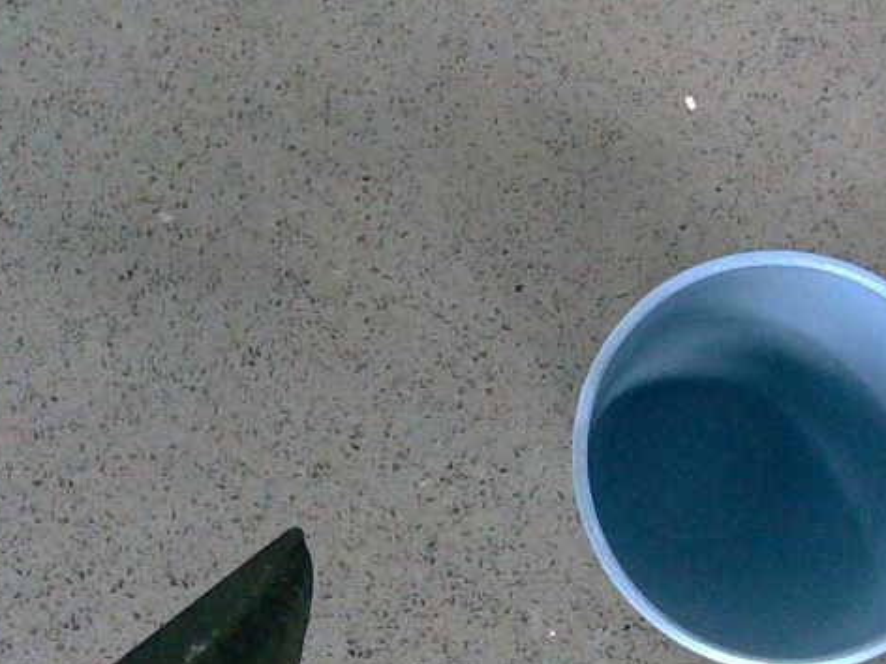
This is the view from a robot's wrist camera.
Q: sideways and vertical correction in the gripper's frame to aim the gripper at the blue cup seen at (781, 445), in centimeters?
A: Right by 6.7 cm, then down by 6.2 cm
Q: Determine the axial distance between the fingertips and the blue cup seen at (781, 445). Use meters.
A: 0.120 m
